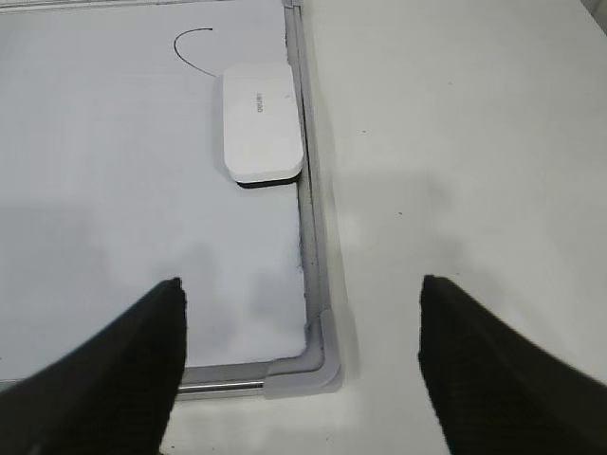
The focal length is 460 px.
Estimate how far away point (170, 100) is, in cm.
44.1
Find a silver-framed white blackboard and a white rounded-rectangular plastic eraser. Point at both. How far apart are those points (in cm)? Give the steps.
Silver-framed white blackboard: at (314, 284), depth ~ 32.5 cm
White rounded-rectangular plastic eraser: at (262, 121), depth ~ 39.5 cm
Offset in the image plane ~ 13.4 cm
Depth offset = 39.5 - 32.5 = 7.0 cm
Straight-line distance = sqrt(offset in the image plane**2 + depth offset**2) = sqrt(13.4**2 + 7.0**2) = 15.1 cm
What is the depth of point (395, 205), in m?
0.376
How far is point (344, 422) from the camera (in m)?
0.289
